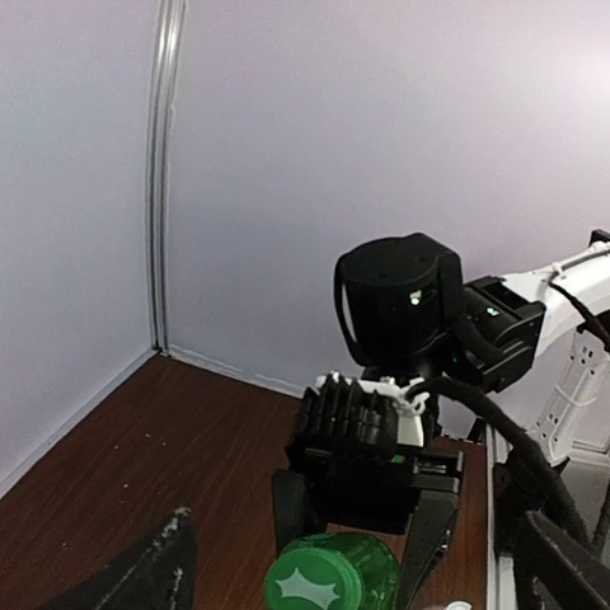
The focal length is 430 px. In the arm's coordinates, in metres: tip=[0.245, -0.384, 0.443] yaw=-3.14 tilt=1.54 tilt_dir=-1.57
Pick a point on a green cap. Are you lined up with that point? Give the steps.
Green cap: at (333, 575)
Where the gripper would land if lowered straight down: (339, 601)
Gap right in the picture ≈ -0.002 m
Gap up in the picture ≈ 0.009 m
Picture right, in the arm's axes = (cos(yaw), sin(yaw)) = (cos(-3.14), sin(-3.14)) = (-1.000, -0.002)
Picture up, in the arm's axes = (-sin(yaw), cos(yaw)) = (0.002, -1.000)
Move = gap right * picture right + gap up * picture up = -0.002 * (-1.000, -0.002) + 0.009 * (0.002, -1.000) = (0.002, -0.009) m
Goal = tip + move = (0.245, -0.384) + (0.002, -0.009) = (0.247, -0.393) m
Distance to move = sqrt(0.002^2 + (-0.009)^2) = 0.009 m
Lined up (within 0.02 m)? 0.009 < 0.02, so yes
